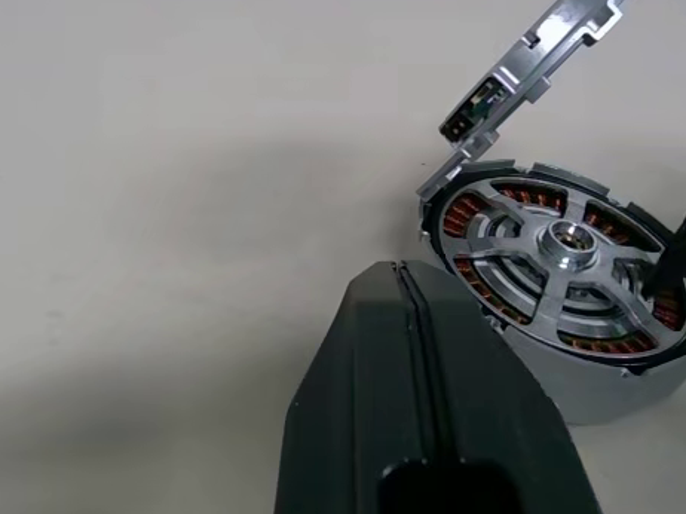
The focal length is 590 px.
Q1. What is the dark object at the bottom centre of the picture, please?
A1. The gripper's closed jaws

Q2. Tell me the distance between the camera and the point located at [560, 248]. [centimeters]
A2. That's 17.1 cm.

Q3. Please verify whether the lens is less than 10 cm from the surface at [232, 198].
A3. No

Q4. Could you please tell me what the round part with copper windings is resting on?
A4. A plain, pale surface

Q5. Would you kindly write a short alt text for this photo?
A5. A dark gripper points towards a round, spoked metal motor part on a pale surface.

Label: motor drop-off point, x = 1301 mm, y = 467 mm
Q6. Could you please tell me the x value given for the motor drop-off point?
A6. 1301 mm

